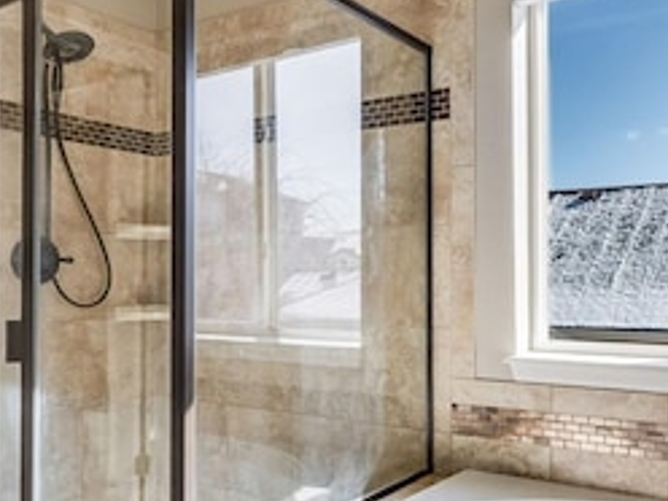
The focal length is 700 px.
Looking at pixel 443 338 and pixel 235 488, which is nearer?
pixel 235 488

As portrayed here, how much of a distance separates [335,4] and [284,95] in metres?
0.32

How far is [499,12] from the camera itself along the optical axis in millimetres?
2134

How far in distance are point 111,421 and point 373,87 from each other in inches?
49.1

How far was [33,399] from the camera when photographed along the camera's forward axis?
6.48 ft

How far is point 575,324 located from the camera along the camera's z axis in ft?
6.85

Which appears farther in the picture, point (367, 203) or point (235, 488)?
point (367, 203)

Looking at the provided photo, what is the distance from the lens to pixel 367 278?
7.12 ft

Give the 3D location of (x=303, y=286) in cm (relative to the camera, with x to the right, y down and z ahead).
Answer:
(-7, 11, 209)

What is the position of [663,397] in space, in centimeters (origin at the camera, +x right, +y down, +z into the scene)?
(91, 40, 179)

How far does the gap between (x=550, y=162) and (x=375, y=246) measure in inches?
24.3

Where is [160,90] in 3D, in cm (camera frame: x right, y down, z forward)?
(-39, -37, 173)

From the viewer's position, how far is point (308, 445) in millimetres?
2056

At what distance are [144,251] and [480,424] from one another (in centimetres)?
112

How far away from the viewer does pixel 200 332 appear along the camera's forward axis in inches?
65.3

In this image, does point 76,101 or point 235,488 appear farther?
point 76,101

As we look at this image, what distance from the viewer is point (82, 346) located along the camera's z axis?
206cm

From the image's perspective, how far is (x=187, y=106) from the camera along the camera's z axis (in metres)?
1.62

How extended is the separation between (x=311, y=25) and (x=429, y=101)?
445 mm

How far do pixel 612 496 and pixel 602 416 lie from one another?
0.73 feet

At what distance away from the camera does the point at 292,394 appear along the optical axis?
2049mm
